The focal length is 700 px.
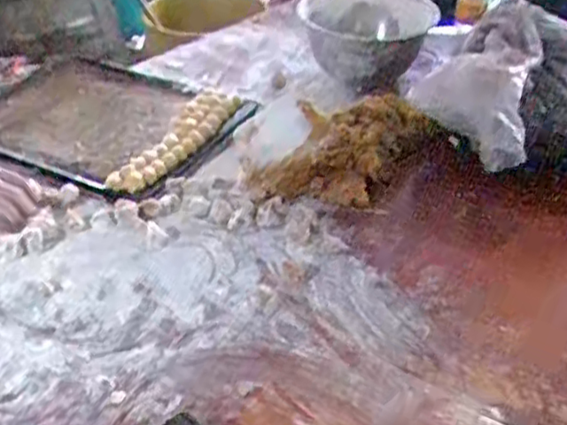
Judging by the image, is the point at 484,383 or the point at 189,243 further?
the point at 189,243

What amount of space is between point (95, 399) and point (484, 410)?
1.304 ft

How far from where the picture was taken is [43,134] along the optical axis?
3.854ft

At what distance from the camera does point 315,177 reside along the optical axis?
3.359 ft

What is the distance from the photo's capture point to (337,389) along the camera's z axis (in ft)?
2.410

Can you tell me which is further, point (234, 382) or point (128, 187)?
point (128, 187)

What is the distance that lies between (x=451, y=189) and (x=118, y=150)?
51.1 cm

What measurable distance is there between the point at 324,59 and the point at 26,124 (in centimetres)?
52.9

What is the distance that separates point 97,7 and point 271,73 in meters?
0.966

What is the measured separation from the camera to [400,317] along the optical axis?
80.9 cm

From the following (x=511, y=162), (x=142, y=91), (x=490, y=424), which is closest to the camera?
(x=490, y=424)

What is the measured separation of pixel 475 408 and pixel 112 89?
0.856 m

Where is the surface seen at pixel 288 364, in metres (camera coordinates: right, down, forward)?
(0.005, 0.167, 0.764)

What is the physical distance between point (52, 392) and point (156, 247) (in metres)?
0.239

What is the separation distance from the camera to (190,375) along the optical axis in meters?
0.744

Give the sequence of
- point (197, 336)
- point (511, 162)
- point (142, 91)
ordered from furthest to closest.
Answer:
point (142, 91) > point (511, 162) > point (197, 336)

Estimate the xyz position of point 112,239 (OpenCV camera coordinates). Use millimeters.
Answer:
(-222, 35, 903)

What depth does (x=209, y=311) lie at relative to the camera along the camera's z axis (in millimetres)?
829

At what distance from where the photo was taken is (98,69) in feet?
4.316

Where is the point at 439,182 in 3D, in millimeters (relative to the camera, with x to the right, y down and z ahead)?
(236, -45, 1054)

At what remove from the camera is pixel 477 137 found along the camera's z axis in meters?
0.917

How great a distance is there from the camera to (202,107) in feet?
3.768

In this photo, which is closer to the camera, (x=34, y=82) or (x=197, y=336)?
(x=197, y=336)
